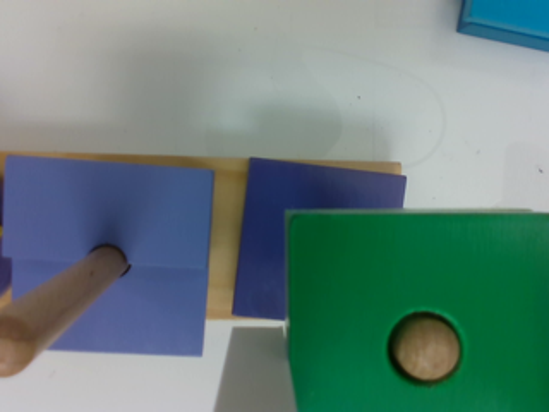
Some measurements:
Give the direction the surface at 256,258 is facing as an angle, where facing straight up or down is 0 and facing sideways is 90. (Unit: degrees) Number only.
7
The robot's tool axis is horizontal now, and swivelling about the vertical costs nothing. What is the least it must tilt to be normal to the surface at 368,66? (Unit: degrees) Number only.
90
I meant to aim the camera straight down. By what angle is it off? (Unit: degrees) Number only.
5
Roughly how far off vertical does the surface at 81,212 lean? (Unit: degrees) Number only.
88
